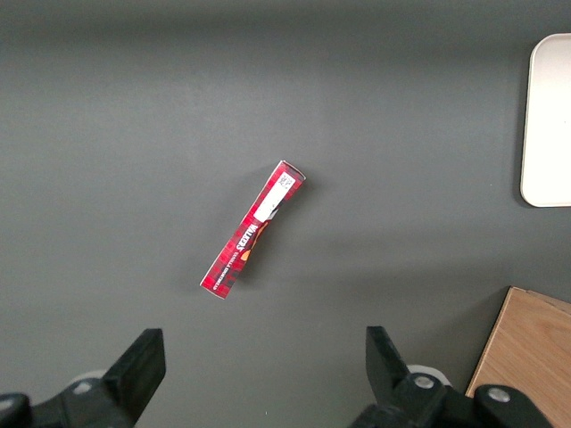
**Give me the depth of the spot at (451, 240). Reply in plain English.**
The depth is 56.6 cm.

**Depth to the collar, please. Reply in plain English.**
No collar in view, so I can't say.

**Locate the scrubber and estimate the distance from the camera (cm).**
I can't tell, because I don't see any scrubber.

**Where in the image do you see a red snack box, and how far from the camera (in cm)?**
(252, 228), 48.3 cm

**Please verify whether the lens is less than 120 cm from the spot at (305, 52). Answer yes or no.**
Yes.

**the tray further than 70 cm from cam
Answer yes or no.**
No.

